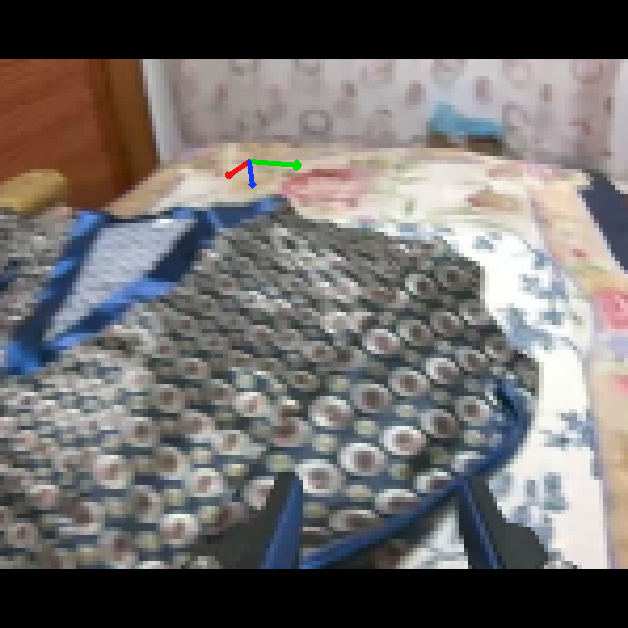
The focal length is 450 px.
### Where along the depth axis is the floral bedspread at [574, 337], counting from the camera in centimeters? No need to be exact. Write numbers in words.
twenty-three centimetres

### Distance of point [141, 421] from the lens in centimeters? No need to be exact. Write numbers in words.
nineteen centimetres

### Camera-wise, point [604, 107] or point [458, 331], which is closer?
point [458, 331]

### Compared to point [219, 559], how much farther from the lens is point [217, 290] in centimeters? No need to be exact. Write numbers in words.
twenty centimetres

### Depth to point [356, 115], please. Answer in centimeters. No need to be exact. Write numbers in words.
one hundred ninety-six centimetres

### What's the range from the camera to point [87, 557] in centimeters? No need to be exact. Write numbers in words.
fourteen centimetres

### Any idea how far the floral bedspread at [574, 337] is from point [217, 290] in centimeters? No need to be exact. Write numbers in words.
twenty-two centimetres

